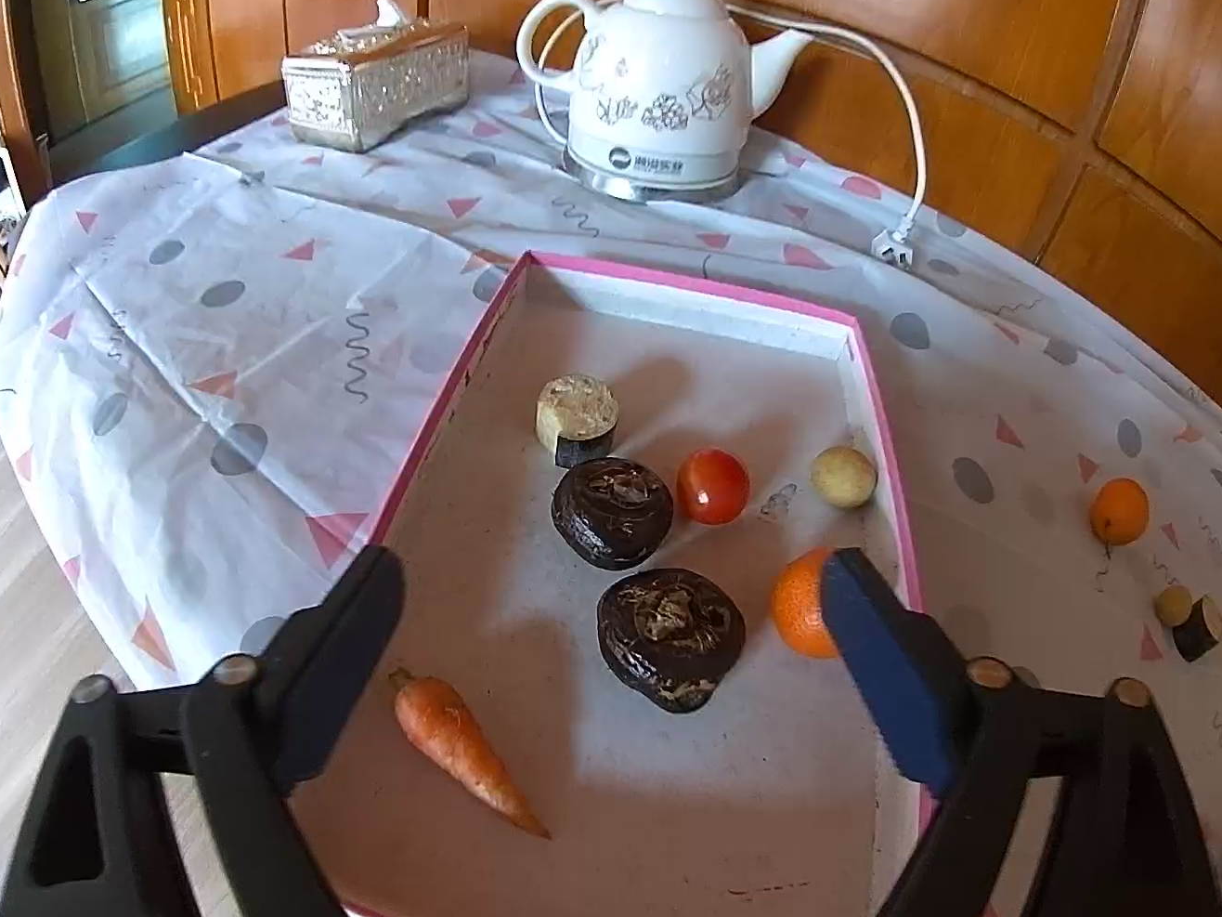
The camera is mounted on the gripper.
Pick the white kettle as your reference: is the silver tissue box at (374, 85) to the left or to the right in the frame?
left
To bring the silver tissue box at (374, 85) to the pink-rimmed tray at (690, 285), should the robot move it toward the left or the right side of the image?
right
Tell me if the pink-rimmed tray at (690, 285) is up or down from the red tomato at (713, 485) in this photo.
up
Left or right: which way does the red tomato at (713, 485) travel to reach the silver tissue box at (374, 85) in this shot?
left
Given the white kettle, is the tan-topped block at (576, 415) down or up from it in the picture?
down
With the carrot as the destination, does the pale yellow fruit at (843, 476) travel closer to the camera or farther from the camera?
closer
For a robot that picked up the carrot, which way would it carry it to reach the pale yellow fruit at (843, 476), left or right in the frame?
right
